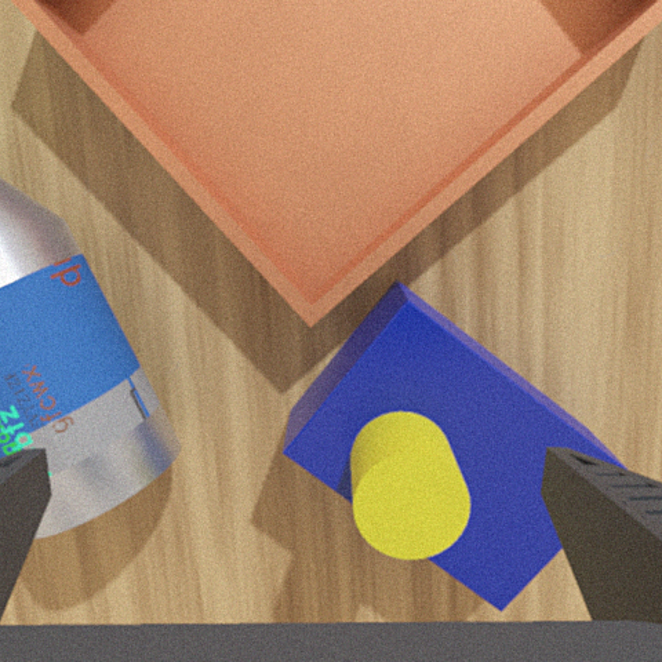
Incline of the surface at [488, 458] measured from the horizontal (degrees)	0°
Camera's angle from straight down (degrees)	13°
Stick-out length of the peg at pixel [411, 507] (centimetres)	2.8 cm
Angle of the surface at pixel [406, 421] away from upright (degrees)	0°
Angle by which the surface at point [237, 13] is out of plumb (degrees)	90°
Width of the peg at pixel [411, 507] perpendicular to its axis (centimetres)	2.7 cm
